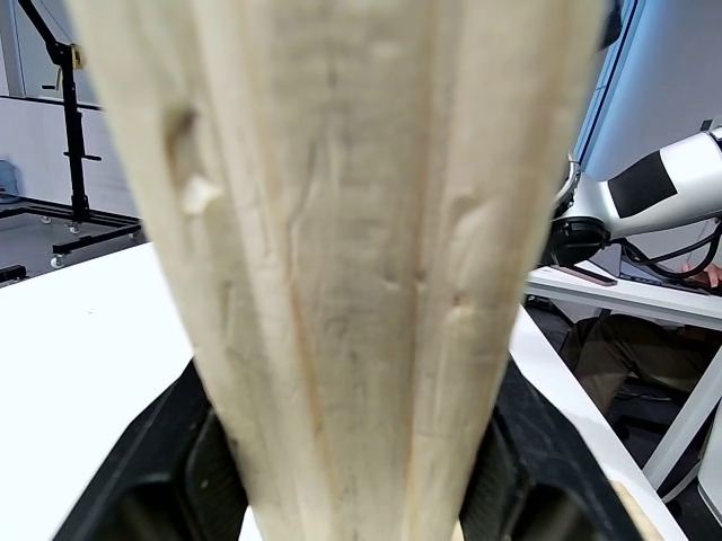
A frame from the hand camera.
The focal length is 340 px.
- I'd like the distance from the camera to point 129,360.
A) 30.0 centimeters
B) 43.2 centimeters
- A
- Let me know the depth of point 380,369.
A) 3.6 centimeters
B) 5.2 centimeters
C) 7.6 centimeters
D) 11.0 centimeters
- B
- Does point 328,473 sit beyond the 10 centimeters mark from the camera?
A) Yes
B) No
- B
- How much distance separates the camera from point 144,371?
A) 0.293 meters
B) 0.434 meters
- A
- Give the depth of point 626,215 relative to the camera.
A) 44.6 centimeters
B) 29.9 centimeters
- B
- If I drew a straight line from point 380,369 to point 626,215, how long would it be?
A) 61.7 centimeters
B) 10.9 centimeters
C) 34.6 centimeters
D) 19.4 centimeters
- C
